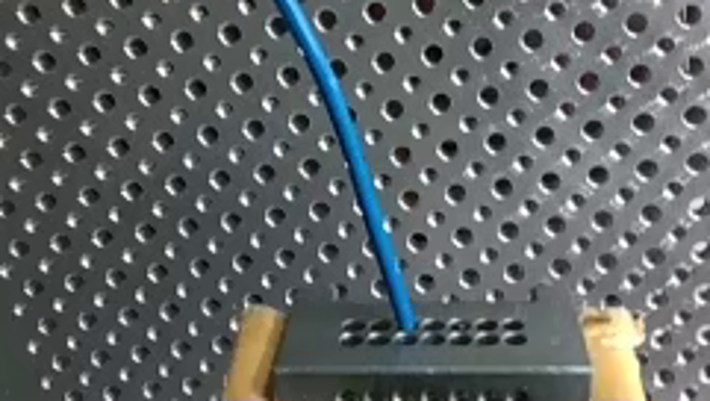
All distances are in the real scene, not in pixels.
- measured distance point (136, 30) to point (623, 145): 204 mm
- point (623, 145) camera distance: 360 mm
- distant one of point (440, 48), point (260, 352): point (440, 48)
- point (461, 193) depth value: 379 mm
